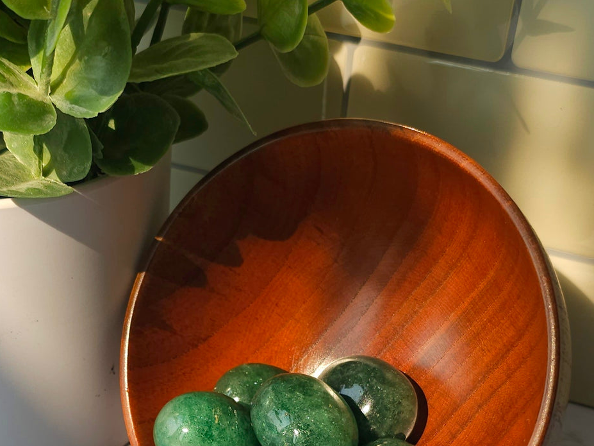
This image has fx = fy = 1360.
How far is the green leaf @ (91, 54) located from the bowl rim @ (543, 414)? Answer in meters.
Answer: Just about 0.134 meters.
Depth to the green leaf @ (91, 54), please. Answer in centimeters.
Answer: The camera is 30.6 centimeters from the green leaf @ (91, 54).
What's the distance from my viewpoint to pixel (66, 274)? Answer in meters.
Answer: About 0.349 meters.
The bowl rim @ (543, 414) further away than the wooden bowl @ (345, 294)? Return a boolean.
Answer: False
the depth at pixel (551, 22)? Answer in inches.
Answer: Close to 14.9 inches.
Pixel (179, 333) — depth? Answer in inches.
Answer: It's roughly 15.0 inches from the lens.
